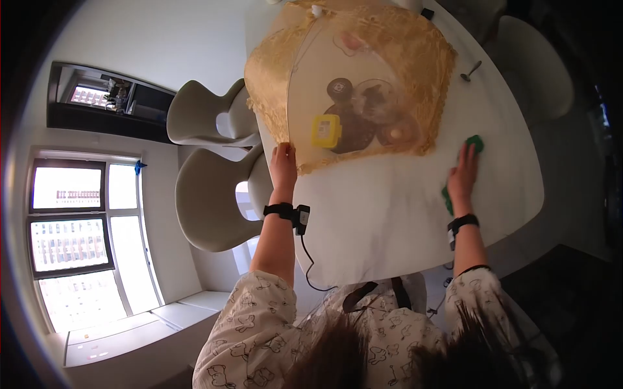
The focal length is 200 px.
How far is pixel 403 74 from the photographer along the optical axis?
1.017ft

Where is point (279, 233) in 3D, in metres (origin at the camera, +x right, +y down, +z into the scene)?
(-0.070, 0.065, 0.386)

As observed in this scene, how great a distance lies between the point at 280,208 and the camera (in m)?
0.410

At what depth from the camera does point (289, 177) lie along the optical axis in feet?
1.467

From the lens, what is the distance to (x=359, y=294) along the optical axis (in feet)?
1.476

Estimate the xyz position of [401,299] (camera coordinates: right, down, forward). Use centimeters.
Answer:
(20.9, 23.8, 40.6)

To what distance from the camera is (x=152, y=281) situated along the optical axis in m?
1.395

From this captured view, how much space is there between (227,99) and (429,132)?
1249 mm

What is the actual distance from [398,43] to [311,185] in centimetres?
51.1

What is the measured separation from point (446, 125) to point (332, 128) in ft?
1.040

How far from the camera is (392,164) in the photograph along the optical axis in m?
0.488

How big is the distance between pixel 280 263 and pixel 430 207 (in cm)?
38.1

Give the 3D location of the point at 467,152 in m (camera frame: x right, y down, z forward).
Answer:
(0.380, -0.120, 0.379)

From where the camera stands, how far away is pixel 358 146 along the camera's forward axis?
51.4 cm

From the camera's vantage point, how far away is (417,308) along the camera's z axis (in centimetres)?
43.5

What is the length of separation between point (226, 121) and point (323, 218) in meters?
0.967

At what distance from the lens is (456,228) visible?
34.1cm
